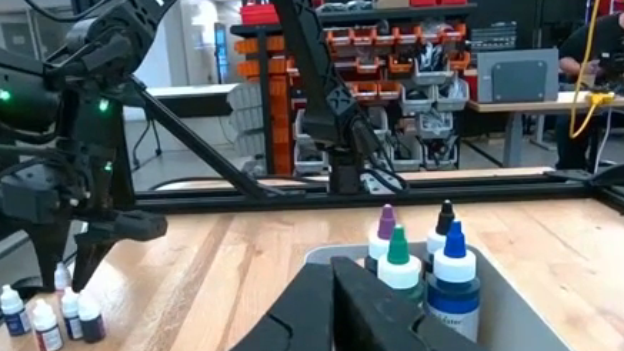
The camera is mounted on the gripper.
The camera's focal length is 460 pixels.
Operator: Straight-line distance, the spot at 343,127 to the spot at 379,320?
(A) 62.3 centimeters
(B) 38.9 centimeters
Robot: A
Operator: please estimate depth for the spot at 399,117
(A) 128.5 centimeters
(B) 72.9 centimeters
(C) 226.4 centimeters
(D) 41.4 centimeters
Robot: C
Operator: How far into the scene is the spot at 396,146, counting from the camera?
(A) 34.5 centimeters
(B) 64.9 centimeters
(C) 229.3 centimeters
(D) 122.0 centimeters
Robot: C
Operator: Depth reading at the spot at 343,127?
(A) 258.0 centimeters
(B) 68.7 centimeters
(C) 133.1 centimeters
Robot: B
